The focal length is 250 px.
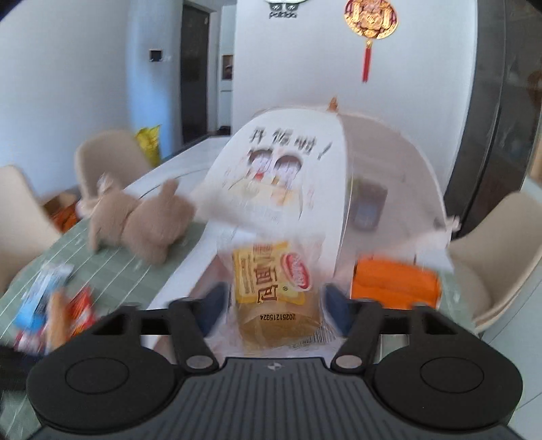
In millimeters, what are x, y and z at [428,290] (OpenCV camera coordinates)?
(222, 90, 305)

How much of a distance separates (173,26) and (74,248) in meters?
3.239

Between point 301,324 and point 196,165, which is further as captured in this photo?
point 196,165

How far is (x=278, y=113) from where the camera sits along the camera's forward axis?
20.69 inches

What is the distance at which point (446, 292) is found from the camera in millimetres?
392

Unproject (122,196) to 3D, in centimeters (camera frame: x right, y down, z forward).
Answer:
(-29.2, -6.1, 42.6)

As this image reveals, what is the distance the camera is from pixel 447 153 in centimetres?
154.2

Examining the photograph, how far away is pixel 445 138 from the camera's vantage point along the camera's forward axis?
1490 mm

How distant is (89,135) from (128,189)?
173.9 centimetres

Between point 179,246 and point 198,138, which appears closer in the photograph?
point 179,246

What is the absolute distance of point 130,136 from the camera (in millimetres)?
977

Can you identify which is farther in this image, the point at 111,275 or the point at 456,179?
the point at 456,179

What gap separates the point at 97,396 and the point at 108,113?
2.610 meters

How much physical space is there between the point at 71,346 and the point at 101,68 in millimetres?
2560

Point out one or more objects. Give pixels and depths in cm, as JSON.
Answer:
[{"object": "white cartoon panel", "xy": [281, 179], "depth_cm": 47.0}, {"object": "tan plush rabbit", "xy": [142, 220], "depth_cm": 39.0}, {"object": "green checked tablecloth", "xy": [102, 271], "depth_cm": 38.6}, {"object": "soft orange snack bag", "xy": [396, 283], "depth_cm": 31.9}, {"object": "yellow label", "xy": [271, 291], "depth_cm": 12.3}]

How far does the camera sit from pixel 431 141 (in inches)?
60.96

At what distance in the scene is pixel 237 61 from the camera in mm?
1621

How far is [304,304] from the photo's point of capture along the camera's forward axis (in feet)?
0.392
